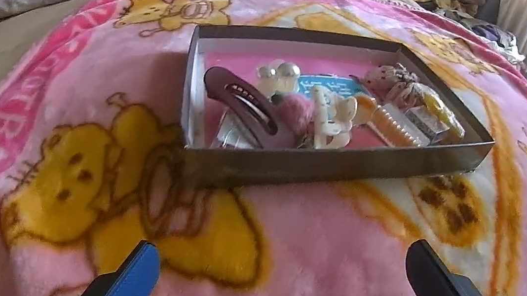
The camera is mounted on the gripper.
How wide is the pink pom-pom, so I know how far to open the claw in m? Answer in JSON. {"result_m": 0.033}
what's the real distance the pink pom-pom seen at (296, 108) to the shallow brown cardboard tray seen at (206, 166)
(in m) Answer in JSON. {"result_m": 0.093}
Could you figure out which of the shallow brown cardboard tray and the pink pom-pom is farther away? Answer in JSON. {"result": "pink pom-pom"}
